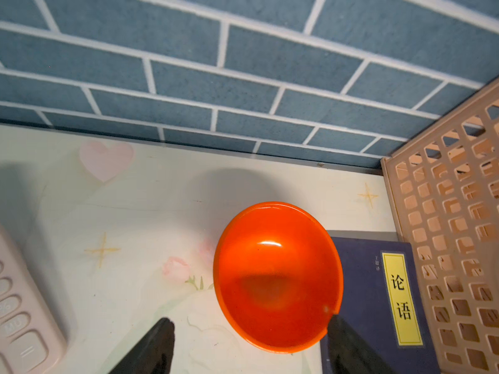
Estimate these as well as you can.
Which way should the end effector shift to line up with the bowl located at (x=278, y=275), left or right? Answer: I'm going with right.
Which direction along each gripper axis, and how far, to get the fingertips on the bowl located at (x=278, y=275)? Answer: Go 1.1 inches right, 2.9 inches down and 3.8 inches forward.
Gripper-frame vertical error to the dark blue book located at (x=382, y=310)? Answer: It's 4.6 inches down in the gripper's frame.
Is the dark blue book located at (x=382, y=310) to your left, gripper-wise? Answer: No.
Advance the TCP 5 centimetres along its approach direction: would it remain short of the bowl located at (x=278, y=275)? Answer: Yes.
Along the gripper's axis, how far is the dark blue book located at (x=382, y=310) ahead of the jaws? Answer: 3.6 inches or so.
